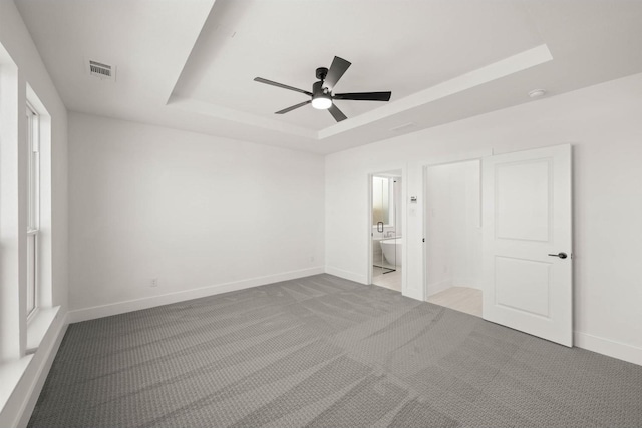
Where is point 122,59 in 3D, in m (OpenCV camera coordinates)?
(-1.69, -1.32, 2.32)

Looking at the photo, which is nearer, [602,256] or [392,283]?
[602,256]

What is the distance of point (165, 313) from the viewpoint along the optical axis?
12.2 feet

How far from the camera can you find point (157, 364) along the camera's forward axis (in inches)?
98.3

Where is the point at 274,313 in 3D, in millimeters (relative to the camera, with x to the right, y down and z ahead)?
(-640, 1362, 3723)

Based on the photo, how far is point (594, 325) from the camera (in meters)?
2.74

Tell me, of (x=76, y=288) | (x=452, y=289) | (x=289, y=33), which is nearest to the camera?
(x=289, y=33)

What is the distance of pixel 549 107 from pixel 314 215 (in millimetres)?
4139

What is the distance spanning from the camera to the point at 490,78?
2.62 metres

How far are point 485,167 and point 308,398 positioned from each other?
10.9 ft

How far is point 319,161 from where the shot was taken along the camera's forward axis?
6016 mm

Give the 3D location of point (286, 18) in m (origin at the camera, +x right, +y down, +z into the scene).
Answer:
(-0.26, -1.45, 2.01)

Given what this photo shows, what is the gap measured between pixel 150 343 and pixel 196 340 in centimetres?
45

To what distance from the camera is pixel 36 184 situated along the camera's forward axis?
2.54m

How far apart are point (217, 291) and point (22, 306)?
292 centimetres

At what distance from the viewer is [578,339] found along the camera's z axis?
2.83m

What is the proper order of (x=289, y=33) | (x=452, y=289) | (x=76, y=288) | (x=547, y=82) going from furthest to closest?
(x=452, y=289)
(x=76, y=288)
(x=547, y=82)
(x=289, y=33)

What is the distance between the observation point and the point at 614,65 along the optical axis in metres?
2.35

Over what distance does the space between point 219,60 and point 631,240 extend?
4.24m

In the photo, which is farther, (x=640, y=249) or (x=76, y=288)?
(x=76, y=288)

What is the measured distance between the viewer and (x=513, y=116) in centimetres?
327

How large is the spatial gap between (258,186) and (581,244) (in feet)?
14.9
